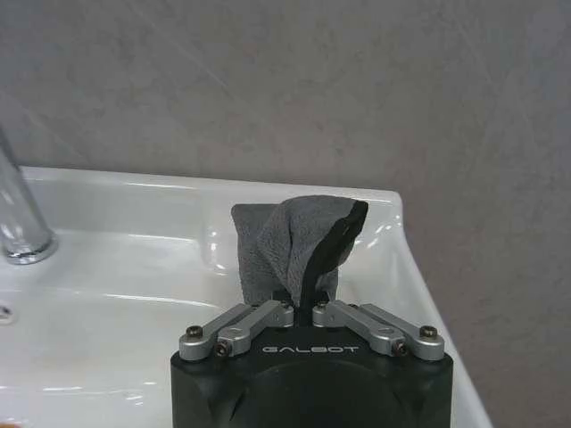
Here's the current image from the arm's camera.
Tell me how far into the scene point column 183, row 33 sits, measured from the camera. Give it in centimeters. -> Roughly 31.1 cm.
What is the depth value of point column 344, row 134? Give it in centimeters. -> Roughly 36.9 cm.
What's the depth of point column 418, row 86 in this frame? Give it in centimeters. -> Roughly 34.0 cm.
